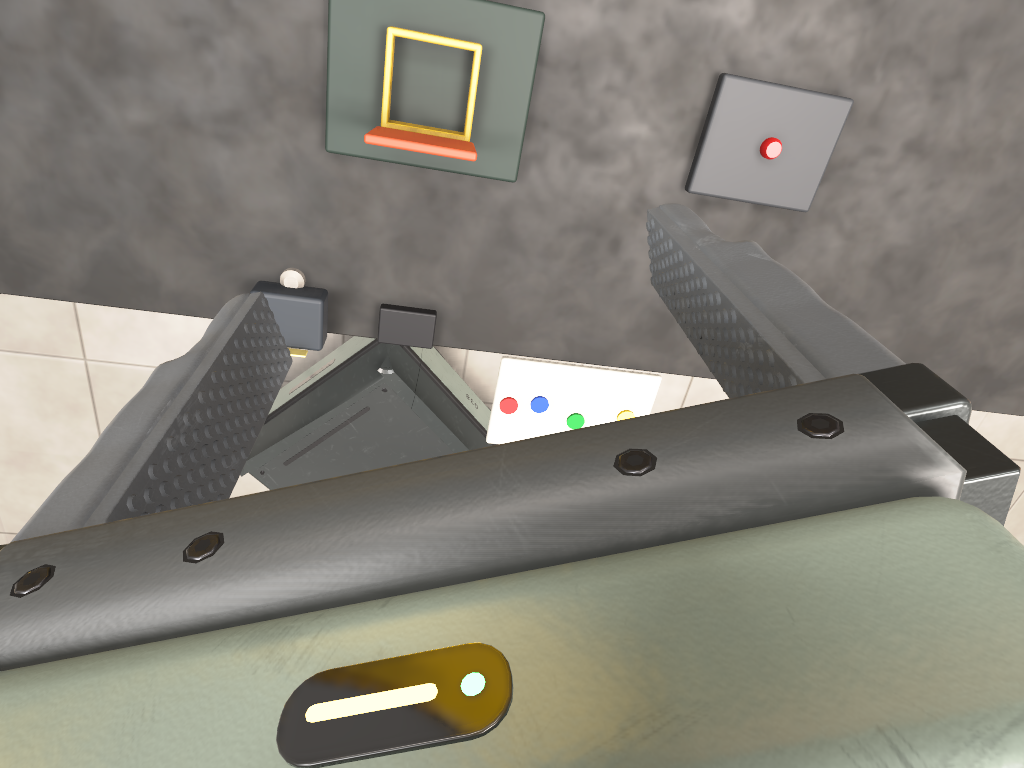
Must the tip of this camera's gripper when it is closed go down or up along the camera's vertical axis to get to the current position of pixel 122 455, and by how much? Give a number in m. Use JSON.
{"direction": "down", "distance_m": 0.041}

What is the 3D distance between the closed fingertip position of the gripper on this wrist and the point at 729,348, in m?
0.085

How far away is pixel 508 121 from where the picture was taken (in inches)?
18.71

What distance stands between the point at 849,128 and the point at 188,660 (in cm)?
59.0

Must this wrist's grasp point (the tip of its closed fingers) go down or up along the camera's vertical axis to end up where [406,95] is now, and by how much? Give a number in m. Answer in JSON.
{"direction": "up", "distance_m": 0.185}

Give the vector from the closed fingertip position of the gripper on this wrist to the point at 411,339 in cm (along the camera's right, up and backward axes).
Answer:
(-7.6, 1.2, -37.9)

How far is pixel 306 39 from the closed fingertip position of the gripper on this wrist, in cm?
36.7

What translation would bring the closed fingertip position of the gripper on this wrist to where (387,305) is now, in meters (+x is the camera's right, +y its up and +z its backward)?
(-0.095, 0.041, -0.368)

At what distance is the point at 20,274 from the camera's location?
1.699 ft

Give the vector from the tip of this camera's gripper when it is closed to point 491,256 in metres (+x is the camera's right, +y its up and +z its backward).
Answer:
(-0.003, 0.082, -0.357)

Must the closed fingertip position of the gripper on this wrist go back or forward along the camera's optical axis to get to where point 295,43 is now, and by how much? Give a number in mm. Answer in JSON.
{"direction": "forward", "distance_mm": 264}

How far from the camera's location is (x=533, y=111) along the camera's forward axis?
482 mm

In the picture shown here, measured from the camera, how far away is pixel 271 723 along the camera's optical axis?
5.1 cm

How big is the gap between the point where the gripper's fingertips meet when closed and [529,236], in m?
0.365

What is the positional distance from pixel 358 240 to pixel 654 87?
0.266m

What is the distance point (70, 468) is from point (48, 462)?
5.3 centimetres

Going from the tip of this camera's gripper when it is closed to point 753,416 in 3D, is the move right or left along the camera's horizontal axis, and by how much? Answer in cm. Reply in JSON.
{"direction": "right", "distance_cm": 4.3}

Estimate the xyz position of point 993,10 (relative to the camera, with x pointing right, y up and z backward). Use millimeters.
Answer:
(363, 281, -470)

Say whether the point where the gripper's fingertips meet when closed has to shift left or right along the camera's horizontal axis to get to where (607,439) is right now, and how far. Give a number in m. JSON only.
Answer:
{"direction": "right", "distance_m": 0.026}

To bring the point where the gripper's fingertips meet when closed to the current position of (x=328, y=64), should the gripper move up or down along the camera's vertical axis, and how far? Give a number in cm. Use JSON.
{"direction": "up", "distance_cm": 20.1}
